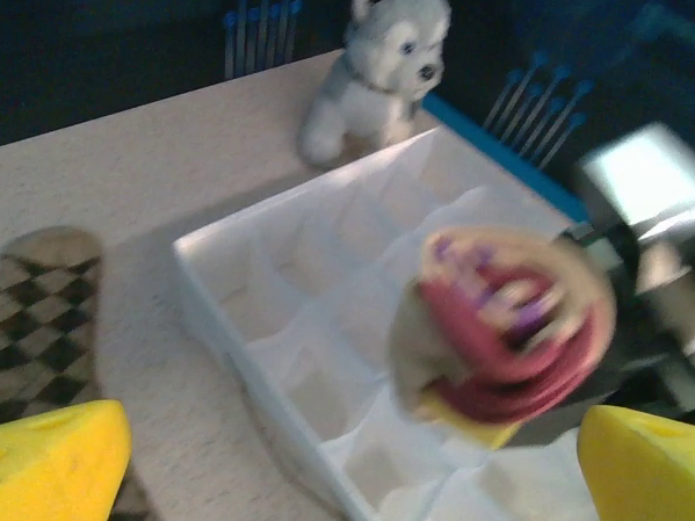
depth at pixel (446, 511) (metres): 0.357
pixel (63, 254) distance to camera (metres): 0.407
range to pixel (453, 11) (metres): 0.681
